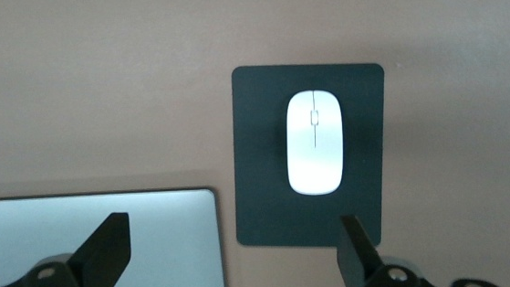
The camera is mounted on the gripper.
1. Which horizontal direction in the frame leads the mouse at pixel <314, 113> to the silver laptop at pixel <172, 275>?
left
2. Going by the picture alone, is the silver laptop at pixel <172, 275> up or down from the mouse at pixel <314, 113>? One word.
down
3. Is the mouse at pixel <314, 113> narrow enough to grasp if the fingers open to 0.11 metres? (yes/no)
yes
